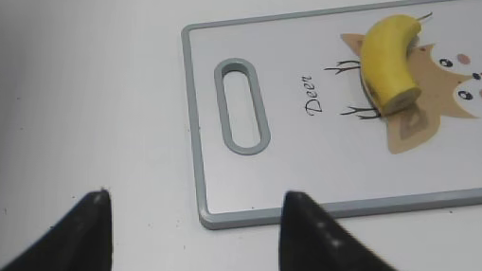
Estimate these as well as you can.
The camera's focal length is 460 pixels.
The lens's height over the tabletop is 0.32 metres.
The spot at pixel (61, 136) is 0.00 metres above the tabletop.
